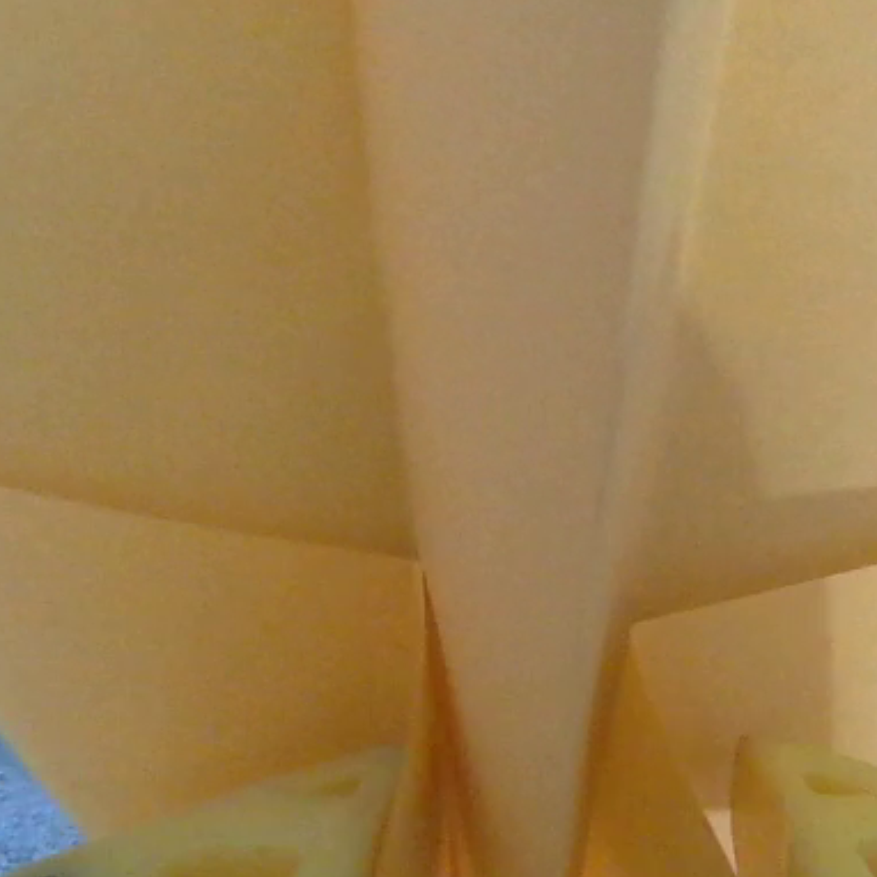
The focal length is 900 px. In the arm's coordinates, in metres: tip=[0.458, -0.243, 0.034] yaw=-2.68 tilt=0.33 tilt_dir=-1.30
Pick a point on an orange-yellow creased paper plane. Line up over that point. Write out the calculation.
Orange-yellow creased paper plane: at (552, 347)
Spot straight below the gripper: (579, 790)
Offset right in the image ~ -0.003 m
Offset up in the image ~ 0.046 m
Image right, in the arm's axes = (cos(yaw), sin(yaw)) = (cos(-2.68), sin(-2.68)) = (-0.895, -0.445)
Image up, in the arm's axes = (-sin(yaw), cos(yaw)) = (0.445, -0.895)
Move = offset right * image right + offset up * image up = -0.003 * (-0.895, -0.445) + 0.046 * (0.445, -0.895) = (0.023, -0.040) m
Goal = tip + move = (0.458, -0.243) + (0.023, -0.040) = (0.481, -0.283) m
Length of the move = sqrt(0.023**2 + (-0.040)**2) = 0.046 m
Lined up to begin with (within 0.02 m)? 0.046 >= 0.02, so no
